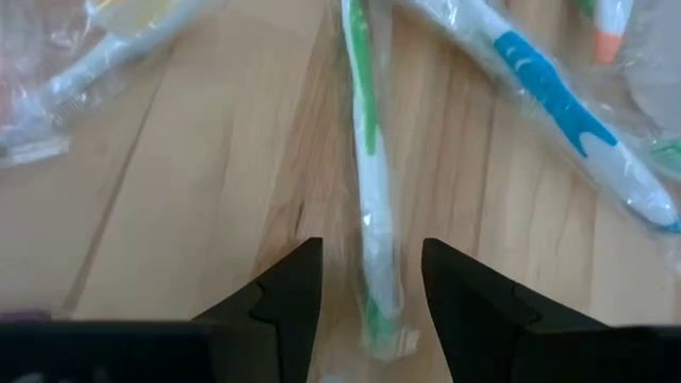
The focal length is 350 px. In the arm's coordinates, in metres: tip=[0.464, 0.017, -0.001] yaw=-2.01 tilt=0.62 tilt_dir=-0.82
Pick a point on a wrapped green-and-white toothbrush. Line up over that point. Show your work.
Wrapped green-and-white toothbrush: pixel (366, 202)
Where the gripper would land: (368, 252)
Gap right in the picture ≈ -0.001 m
Gap up in the picture ≈ 0.017 m
Picture right, in the arm's axes = (cos(yaw), sin(yaw)) = (cos(-2.01), sin(-2.01)) = (-0.425, -0.905)
Picture up, in the arm's axes = (-sin(yaw), cos(yaw)) = (0.905, -0.425)
Move = gap right × picture right + gap up × picture up = -0.001 × (-0.425, -0.905) + 0.017 × (0.905, -0.425) = (0.016, -0.006) m
Goal = tip + move = (0.464, 0.017) + (0.016, -0.006) = (0.480, 0.011) m
Length of the move = √(0.016² + (-0.006)²) = 0.017 m
Lined up before moving (within 0.02 m)? 0.017 < 0.02, so yes
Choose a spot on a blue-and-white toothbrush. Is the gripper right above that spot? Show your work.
Blue-and-white toothbrush: pixel (553, 101)
Where the gripper would land: (368, 252)
Gap right in the picture ≈ 0.067 m
Gap up in the picture ≈ 0.055 m
Picture right, in the arm's axes = (cos(yaw), sin(yaw)) = (cos(-2.01), sin(-2.01)) = (-0.425, -0.905)
Picture up, in the arm's axes = (-sin(yaw), cos(yaw)) = (0.905, -0.425)
Move = gap right × picture right + gap up × picture up = 0.067 × (-0.425, -0.905) + 0.055 × (0.905, -0.425) = (0.021, -0.084) m
Goal = tip + move = (0.464, 0.017) + (0.021, -0.084) = (0.485, -0.067) m
Length of the move = √(0.021² + (-0.084)²) = 0.087 m
Lined up (within 0.02 m)? 0.087 ≥ 0.02, so no
